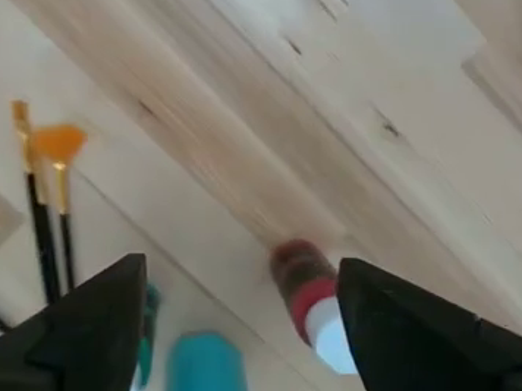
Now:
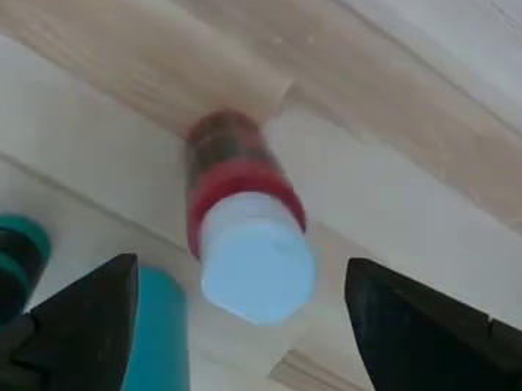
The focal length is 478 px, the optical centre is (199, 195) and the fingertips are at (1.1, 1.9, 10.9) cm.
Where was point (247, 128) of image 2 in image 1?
[320, 256]
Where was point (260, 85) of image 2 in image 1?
[328, 229]
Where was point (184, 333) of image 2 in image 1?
[244, 381]
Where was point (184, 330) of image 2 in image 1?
[244, 379]
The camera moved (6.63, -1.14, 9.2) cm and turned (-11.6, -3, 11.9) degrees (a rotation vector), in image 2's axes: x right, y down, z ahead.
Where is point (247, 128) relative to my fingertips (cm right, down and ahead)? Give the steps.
Match in image 1: (320, 256)
Lens distortion: small
With the camera's turn undone = (320, 256) rotated by (11.6, 3, -11.9) degrees = (347, 130)
Parallax in x = 347 − 247 = 100 px
Pixels from centre = 347 − 199 = 148 px
Depth = (focal length × move right − pixels from centre × move ahead) ÷ parallax = (478 × 6.63 − 148 × 9.2) ÷ 100 = (3169.14 − 1361.6) ÷ 100 = 1807.54 ÷ 100 = 18.1 cm
Right of the camera = (x − centre x) × depth ÷ focal length = (247 − 199) × 18.1 ÷ 478 = 1.8 cm
Down from the camera = (y − centre y) × depth ÷ focal length = (128 − 195) × 18.1 ÷ 478 = -2.5 cm
Offset = (right, down, depth) − fingertips = (1.8, -2.5, 18.1) − (1.1, 1.9, 10.9) = (0.7, -4.4, 7.2) cm
Would closing now pinch that exact spot? no
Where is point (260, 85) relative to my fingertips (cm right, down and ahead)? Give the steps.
Match in image 1: (328, 229)
Lens distortion: small
With the camera's turn undone = (328, 229) rotated by (11.6, 3, -11.9) degrees = (351, 101)
Parallax in x = 351 − 260 = 91 px
Pixels from centre = 351 − 199 = 152 px
Depth = (focal length × move right − pixels from centre × move ahead) ÷ parallax = (478 × 6.63 − 152 × 9.2) ÷ 91 = (3169.14 − 1398.4) ÷ 91 = 1770.74 ÷ 91 = 19.5 cm
Right of the camera = (x − centre x) × depth ÷ focal length = (260 − 199) × 19.5 ÷ 478 = 2.5 cm
Down from the camera = (y − centre y) × depth ÷ focal length = (85 − 195) × 19.5 ÷ 478 = -4.5 cm
Offset = (right, down, depth) − fingertips = (2.5, -4.5, 19.5) − (1.1, 1.9, 10.9) = (1.4, -6.4, 8.6) cm
Would closing now pinch that exact spot? no
